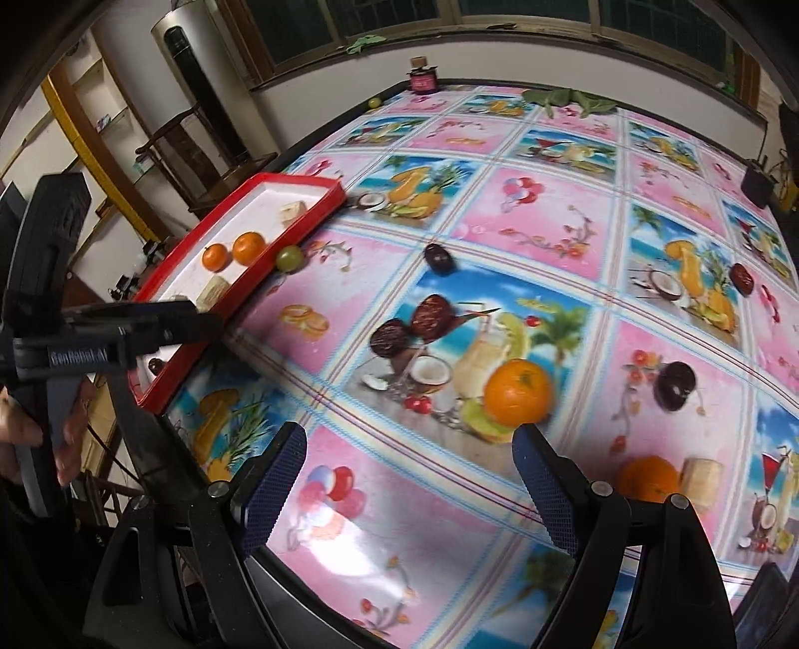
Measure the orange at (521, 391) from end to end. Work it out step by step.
True span ≈ 3.5 cm
Edges: (494, 419), (544, 369)
Span in pixels = √((544 − 494)² + (419 − 369)²) = 71 px
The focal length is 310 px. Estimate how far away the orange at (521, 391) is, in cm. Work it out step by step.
Depth = focal length × true span / span in pixels = 310 × 3.5 / 71 = 15.3 cm
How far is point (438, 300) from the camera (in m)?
0.192
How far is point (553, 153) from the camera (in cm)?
28.4
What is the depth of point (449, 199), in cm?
26.9
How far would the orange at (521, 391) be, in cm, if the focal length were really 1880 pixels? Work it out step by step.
Depth = focal length × true span / span in pixels = 1880 × 3.5 / 71 = 92.7 cm
